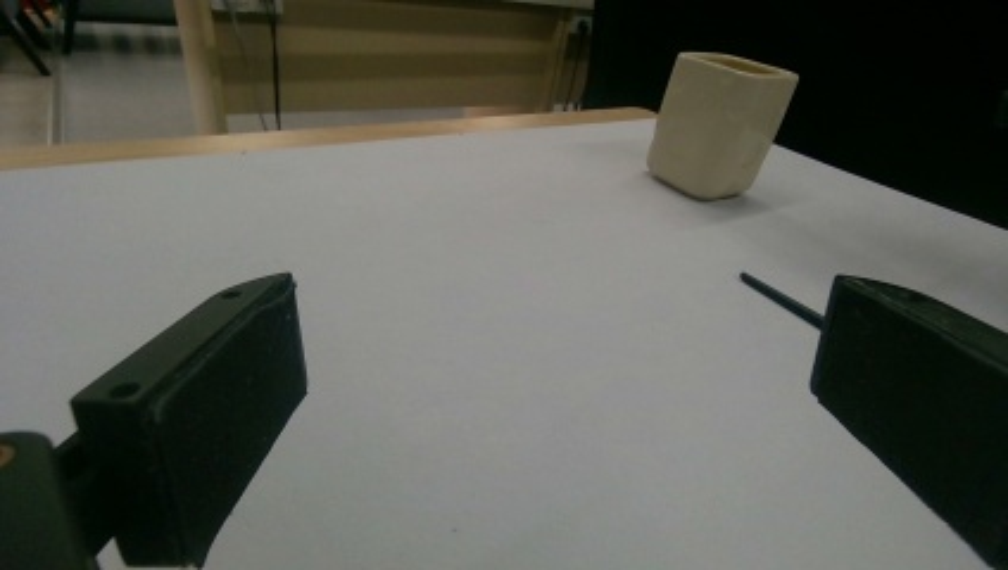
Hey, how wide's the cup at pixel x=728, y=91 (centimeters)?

around 9.7 cm

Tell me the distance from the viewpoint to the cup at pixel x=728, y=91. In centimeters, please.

around 40.3 cm

